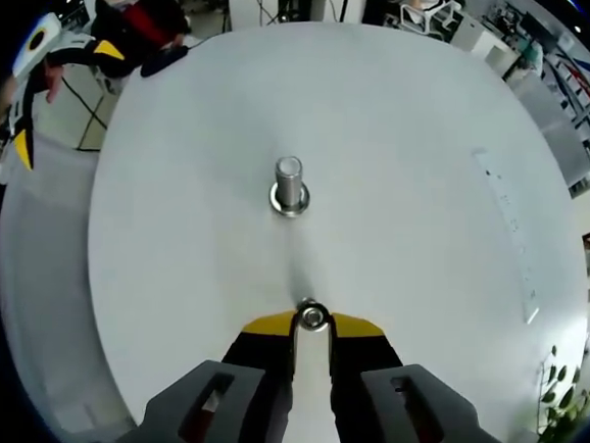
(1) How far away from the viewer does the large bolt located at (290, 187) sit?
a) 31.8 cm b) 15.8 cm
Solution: b
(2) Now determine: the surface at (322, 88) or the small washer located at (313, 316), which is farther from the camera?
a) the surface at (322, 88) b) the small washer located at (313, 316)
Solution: a
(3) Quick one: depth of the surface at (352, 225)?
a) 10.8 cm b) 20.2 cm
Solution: b
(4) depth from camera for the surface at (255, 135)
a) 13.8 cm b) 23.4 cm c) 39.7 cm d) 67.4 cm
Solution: b
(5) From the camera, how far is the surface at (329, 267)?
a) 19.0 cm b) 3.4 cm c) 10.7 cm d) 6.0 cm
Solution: a
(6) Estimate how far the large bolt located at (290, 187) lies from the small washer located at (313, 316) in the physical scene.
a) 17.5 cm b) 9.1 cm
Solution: b
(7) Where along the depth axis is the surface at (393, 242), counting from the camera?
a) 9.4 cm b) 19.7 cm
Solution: b
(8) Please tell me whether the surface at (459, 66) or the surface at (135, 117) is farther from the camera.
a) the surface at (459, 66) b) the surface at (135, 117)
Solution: a
